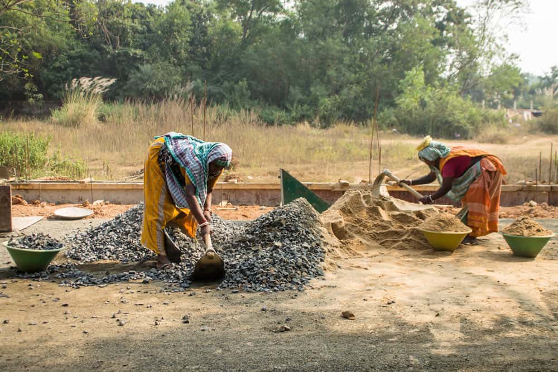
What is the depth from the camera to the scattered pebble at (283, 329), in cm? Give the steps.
Edge pixels: (272, 330), (290, 327)
True span across the view ≈ 9.7 cm
Apparent span = sqrt((290 - 272)^2 + (330 - 327)^2) = 18 px
Focal length ≈ 520 px
Distance from the camera = focal length * true span / apparent span = 520 * 9.7 / 18 = 280.2 cm
